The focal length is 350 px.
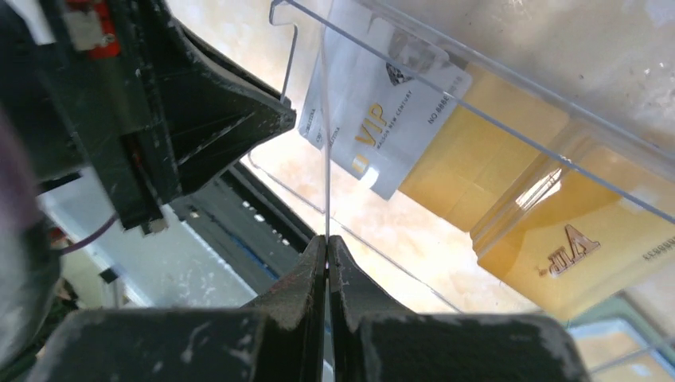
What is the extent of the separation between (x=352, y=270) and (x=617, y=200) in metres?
0.119

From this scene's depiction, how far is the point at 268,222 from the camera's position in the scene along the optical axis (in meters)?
0.334

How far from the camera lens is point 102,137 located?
0.104 meters

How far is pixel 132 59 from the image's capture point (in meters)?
0.097

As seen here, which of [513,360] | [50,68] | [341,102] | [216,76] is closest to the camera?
[513,360]

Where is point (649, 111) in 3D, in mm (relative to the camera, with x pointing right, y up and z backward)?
(131, 34, -143)

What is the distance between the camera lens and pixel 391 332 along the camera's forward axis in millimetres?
32

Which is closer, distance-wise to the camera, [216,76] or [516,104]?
[216,76]

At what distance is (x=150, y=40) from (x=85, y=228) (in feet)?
2.380

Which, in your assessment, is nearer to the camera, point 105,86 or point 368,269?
point 105,86

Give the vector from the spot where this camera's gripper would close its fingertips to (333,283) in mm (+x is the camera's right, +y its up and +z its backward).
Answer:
(3, -4, 56)

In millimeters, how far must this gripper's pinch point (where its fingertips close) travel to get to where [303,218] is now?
156

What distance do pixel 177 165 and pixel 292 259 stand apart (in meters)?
0.209

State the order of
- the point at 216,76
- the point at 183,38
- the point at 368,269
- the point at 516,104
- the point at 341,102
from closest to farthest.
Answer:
the point at 183,38 → the point at 216,76 → the point at 516,104 → the point at 341,102 → the point at 368,269

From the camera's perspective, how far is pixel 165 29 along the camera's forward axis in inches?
4.01

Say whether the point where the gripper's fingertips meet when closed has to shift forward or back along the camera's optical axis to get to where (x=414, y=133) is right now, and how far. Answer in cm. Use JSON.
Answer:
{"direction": "forward", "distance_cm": 2.7}

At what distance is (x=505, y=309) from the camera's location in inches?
9.20

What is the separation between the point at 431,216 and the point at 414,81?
0.100m

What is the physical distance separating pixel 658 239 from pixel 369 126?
5.33 inches

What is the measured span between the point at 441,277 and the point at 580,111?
0.141m

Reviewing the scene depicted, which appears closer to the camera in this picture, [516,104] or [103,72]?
[103,72]

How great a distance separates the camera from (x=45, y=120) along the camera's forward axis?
10.1cm

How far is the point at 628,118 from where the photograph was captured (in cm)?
14.8

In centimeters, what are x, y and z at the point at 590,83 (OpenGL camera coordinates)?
(11.0, 4.8, -14.9)

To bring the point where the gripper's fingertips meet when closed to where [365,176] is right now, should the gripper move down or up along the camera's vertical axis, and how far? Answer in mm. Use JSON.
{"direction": "up", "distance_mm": 31}

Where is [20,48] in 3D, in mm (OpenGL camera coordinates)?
(-86, 39, -93)

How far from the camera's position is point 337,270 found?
0.331 ft
